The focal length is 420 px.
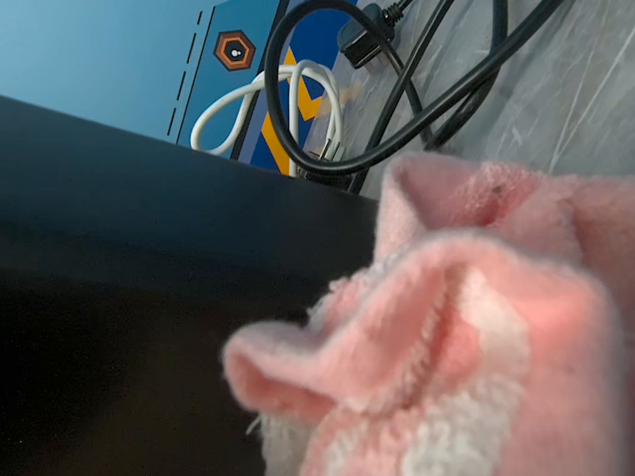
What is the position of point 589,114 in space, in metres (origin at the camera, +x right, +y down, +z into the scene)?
(0.103, -0.044, 0.140)

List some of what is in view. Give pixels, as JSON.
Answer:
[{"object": "bunched pink cloth", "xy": [470, 349]}]

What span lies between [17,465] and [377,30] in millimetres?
263

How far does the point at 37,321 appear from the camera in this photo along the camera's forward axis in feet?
0.328

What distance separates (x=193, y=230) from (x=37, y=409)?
0.147 ft

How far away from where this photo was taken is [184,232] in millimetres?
116

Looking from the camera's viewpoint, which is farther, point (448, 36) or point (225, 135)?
point (225, 135)

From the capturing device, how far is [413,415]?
0.061 m

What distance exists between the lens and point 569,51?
0.155 metres

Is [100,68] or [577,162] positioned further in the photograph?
[100,68]

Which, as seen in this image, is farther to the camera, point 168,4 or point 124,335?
point 168,4

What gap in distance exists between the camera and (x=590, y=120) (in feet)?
0.458

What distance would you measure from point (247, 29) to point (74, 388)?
0.497m

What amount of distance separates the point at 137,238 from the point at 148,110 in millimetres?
497

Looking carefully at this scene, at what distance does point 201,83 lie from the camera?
1.798 ft

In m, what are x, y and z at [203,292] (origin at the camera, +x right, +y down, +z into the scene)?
(-0.024, 0.011, 0.105)

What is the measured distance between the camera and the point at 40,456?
0.109 m

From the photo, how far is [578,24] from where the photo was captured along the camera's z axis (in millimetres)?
154
